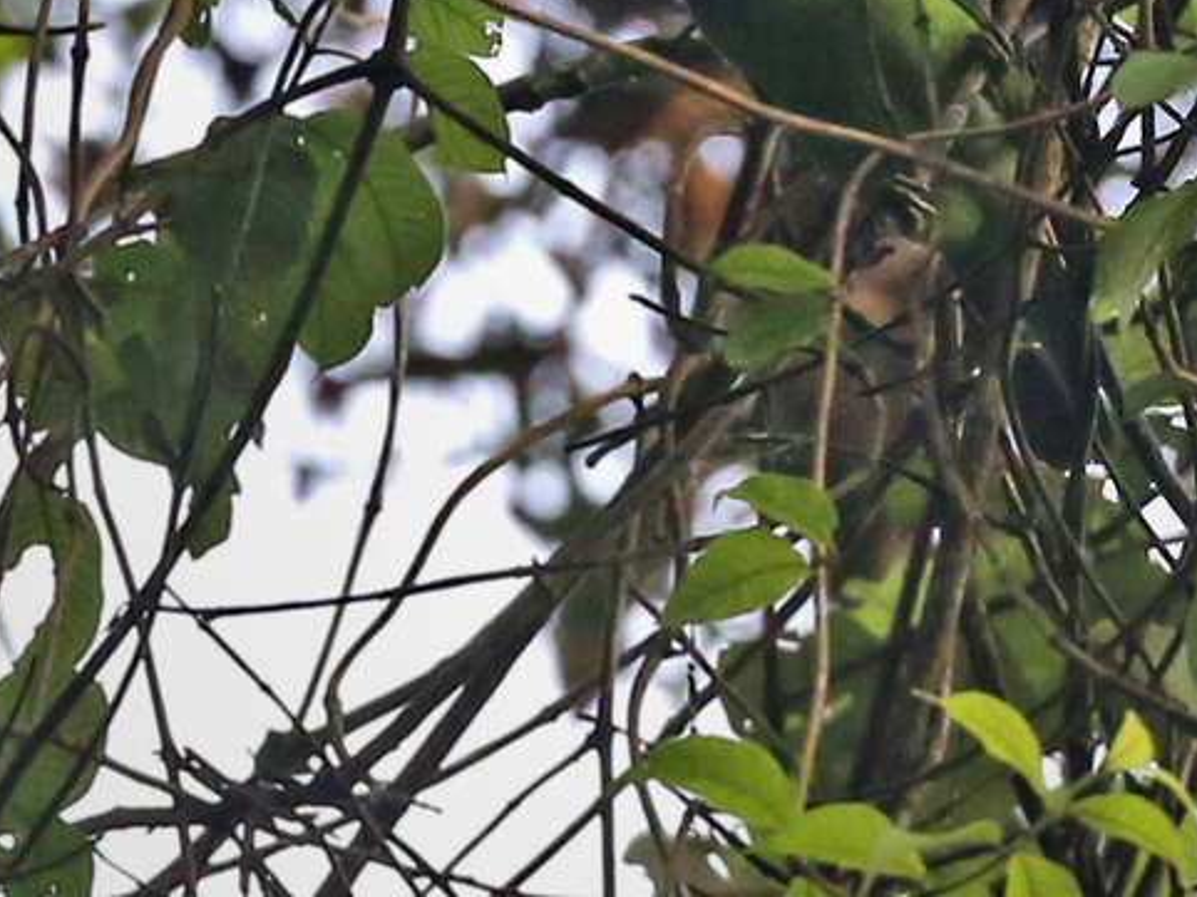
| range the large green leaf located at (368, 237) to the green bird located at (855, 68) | 0.30 m |
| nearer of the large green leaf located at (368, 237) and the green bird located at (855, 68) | the large green leaf |
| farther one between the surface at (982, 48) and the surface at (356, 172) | the surface at (982, 48) |
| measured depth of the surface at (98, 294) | 1.19 m |
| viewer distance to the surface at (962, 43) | 1.32 m |
